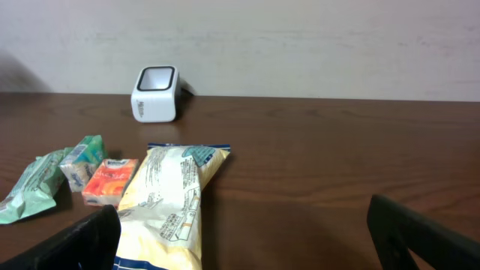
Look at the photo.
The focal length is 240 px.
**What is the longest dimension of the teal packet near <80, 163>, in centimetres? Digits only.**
7.0

